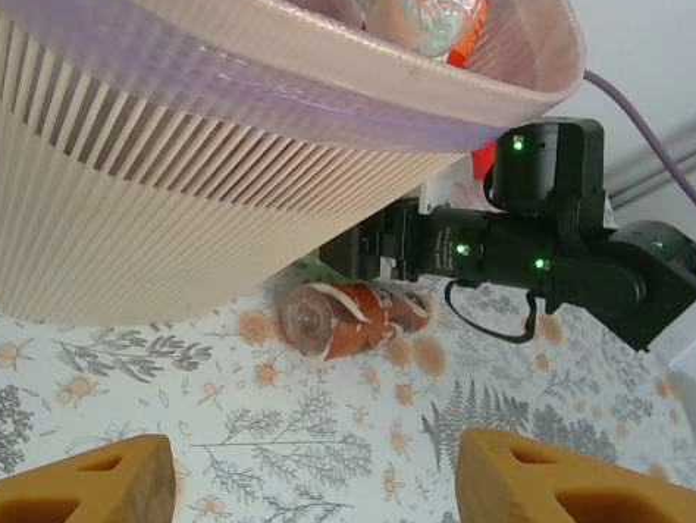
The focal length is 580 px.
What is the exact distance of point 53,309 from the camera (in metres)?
0.33

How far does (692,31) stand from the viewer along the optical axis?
2.460 feet

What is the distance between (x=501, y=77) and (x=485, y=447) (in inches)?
9.52

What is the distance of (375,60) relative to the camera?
6.48 inches

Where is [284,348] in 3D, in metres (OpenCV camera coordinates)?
(-0.052, 0.070, 0.463)

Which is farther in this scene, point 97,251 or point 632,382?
point 632,382

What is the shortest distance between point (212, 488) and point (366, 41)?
0.32m

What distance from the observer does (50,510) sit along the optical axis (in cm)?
6.8

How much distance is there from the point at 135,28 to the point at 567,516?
144mm

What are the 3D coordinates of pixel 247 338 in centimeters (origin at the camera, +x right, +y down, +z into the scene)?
(-7.8, 6.0, 44.6)

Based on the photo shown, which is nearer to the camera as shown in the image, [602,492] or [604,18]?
[602,492]

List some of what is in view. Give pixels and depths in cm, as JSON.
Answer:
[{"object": "bin", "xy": [134, 184], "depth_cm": 21.1}]

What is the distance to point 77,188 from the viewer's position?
21.6 centimetres

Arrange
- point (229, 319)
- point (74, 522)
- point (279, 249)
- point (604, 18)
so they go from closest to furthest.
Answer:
point (74, 522) → point (279, 249) → point (229, 319) → point (604, 18)

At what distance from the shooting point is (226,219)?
9.73 inches

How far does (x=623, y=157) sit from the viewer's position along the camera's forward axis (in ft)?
3.27

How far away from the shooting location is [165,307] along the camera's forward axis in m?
0.36

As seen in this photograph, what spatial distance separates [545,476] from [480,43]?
265 millimetres
